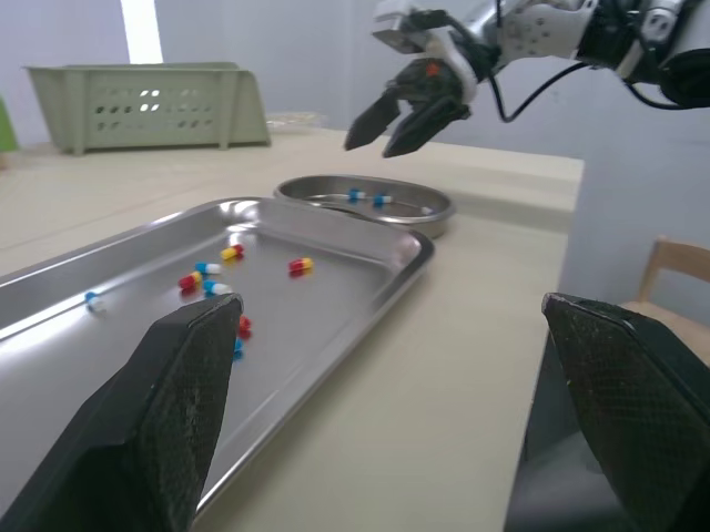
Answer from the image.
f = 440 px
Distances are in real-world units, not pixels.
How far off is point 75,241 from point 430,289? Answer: Approx. 0.292 m.
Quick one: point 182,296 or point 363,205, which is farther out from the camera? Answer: Point 363,205.
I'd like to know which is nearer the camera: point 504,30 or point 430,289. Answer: Point 430,289.
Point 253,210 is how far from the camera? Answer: Approx. 0.388 m.
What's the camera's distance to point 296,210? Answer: Approx. 0.370 m.
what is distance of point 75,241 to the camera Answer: Approx. 0.359 m.
